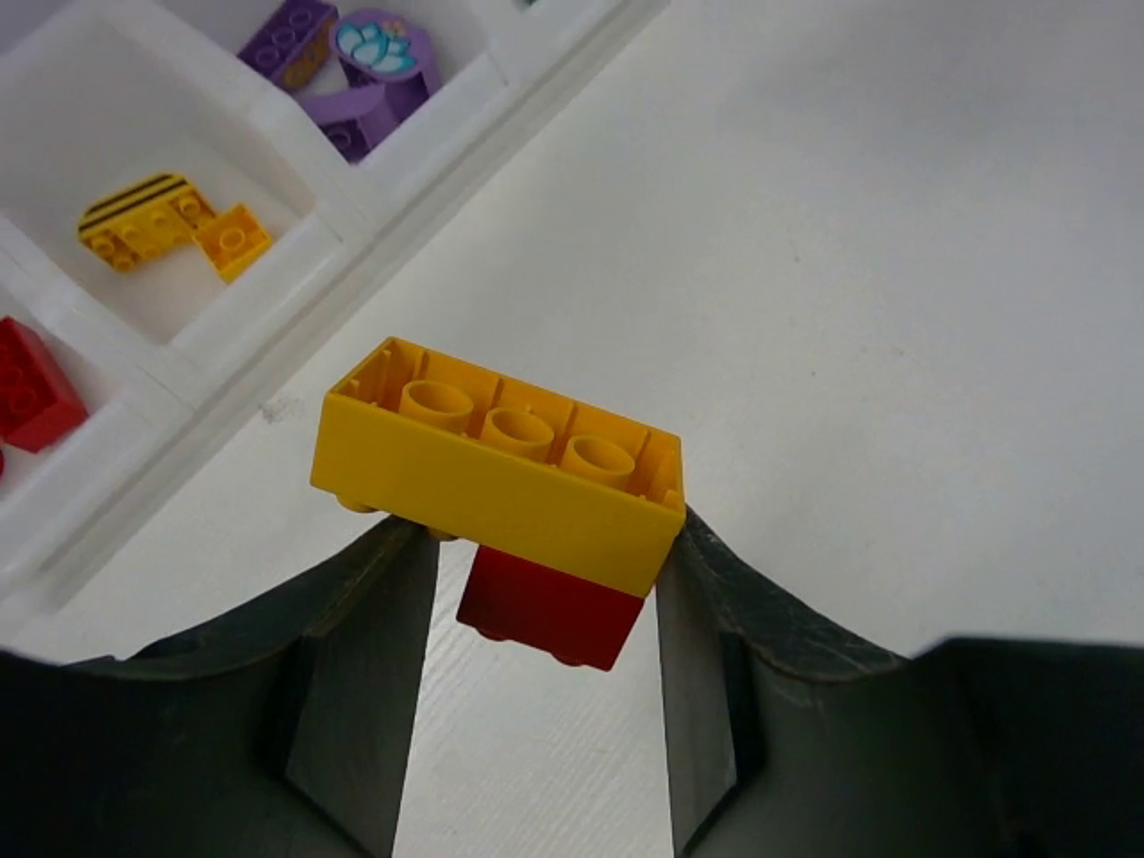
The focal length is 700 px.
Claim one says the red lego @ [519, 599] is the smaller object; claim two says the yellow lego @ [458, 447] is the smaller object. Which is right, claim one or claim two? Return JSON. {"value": "claim one"}
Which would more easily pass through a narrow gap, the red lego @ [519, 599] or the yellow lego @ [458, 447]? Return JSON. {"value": "the red lego"}
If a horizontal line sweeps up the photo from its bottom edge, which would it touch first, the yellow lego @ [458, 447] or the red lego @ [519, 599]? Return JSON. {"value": "the red lego"}
